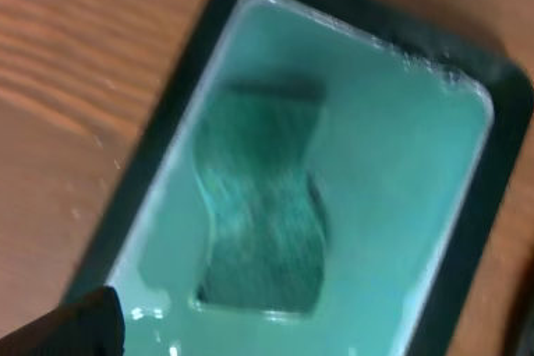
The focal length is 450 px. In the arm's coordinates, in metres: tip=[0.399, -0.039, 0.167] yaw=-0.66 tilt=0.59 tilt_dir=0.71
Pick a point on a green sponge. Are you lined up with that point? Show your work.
Green sponge: at (264, 203)
Where the gripper would land: (289, 246)
Offset right in the image ≈ -0.015 m
Offset up in the image ≈ 0.025 m
Image right, in the arm's axes = (cos(yaw), sin(yaw)) = (cos(-0.66), sin(-0.66)) = (0.790, -0.613)
Image up, in the arm's axes = (-sin(yaw), cos(yaw)) = (0.613, 0.790)
Move = offset right × image right + offset up × image up = -0.015 × (0.790, -0.613) + 0.025 × (0.613, 0.790) = (0.003, 0.029) m
Goal = tip + move = (0.399, -0.039) + (0.003, 0.029) = (0.402, -0.010) m
Length of the move = √(0.003² + 0.029²) = 0.029 m
Lined up (within 0.02 m)? 0.029 ≥ 0.02, so no
